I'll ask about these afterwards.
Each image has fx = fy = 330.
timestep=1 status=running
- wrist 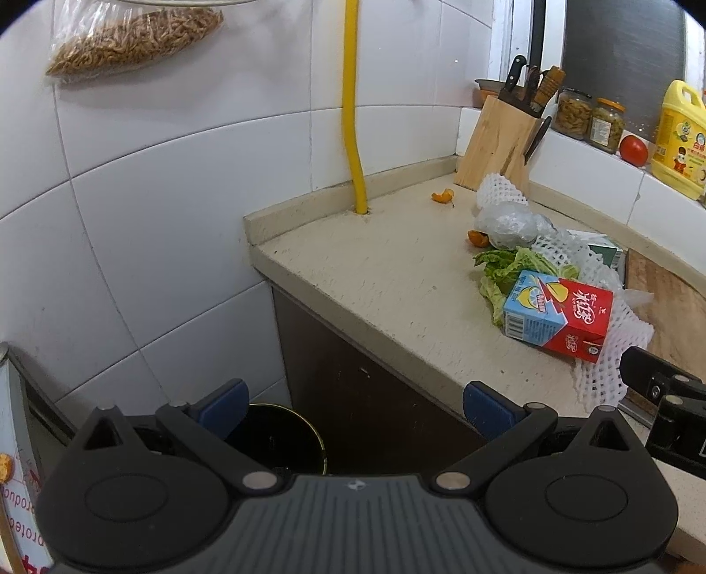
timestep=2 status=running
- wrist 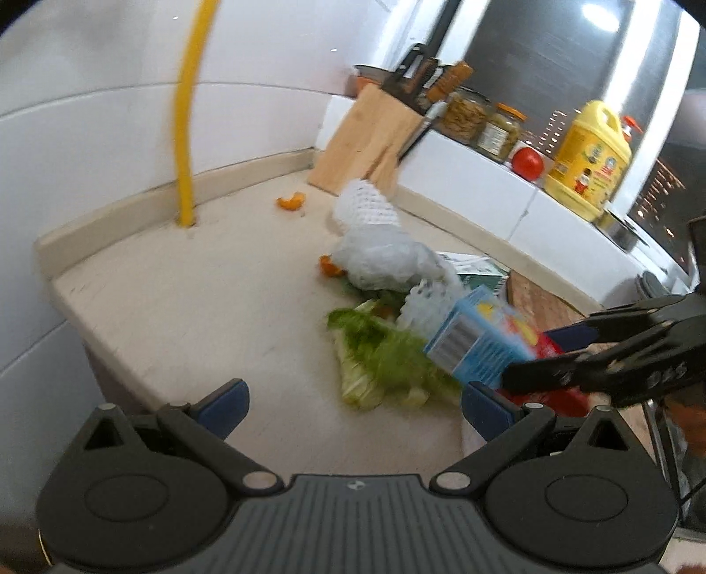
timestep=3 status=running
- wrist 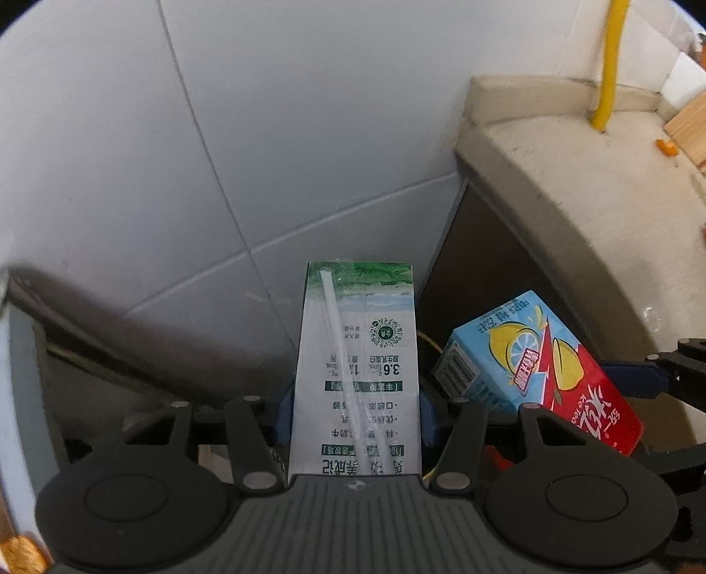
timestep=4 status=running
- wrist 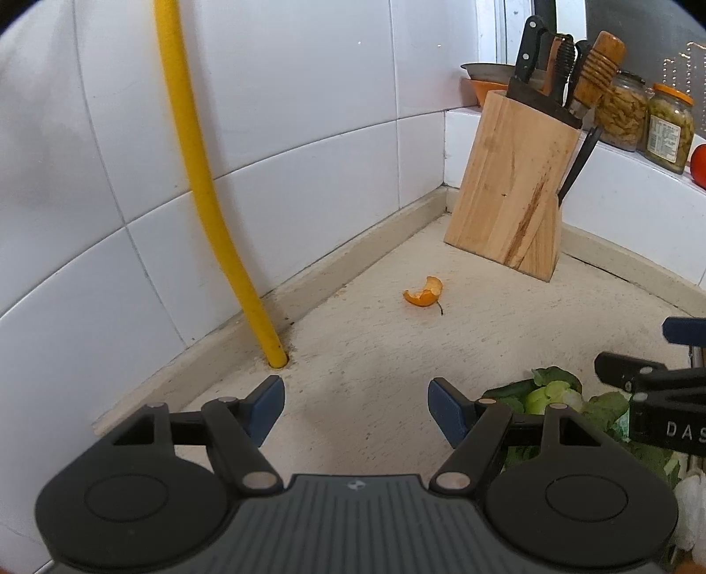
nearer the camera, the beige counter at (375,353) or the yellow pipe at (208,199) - The yellow pipe
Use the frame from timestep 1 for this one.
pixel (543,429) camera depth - 2.9 inches
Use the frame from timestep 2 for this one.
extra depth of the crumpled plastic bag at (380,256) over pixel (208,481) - 9.0 inches
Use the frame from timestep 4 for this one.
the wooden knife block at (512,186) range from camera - 12.6 inches
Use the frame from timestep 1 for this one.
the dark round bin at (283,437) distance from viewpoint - 22.8 inches
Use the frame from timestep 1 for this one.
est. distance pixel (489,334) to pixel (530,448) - 9.9 inches
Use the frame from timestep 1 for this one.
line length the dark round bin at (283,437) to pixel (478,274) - 17.9 inches
